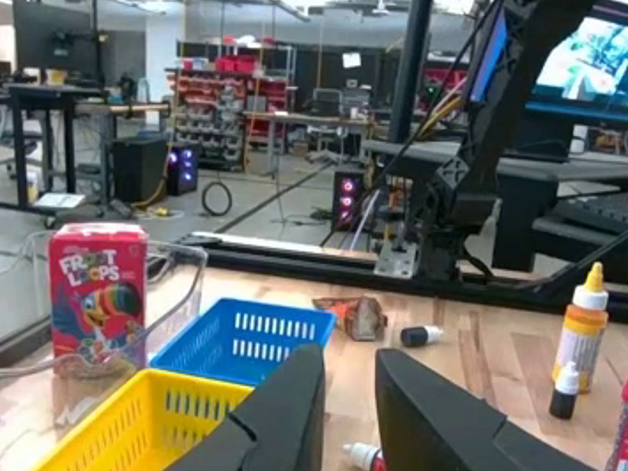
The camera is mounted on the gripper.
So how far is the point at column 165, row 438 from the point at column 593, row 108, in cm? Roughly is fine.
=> 108 cm
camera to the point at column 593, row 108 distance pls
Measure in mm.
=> 1157 mm
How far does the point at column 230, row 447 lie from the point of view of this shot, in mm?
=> 65 mm
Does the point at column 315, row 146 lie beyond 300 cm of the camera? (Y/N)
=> Y
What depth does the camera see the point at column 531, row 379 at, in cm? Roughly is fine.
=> 58 cm
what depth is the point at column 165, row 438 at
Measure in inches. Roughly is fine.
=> 16 in
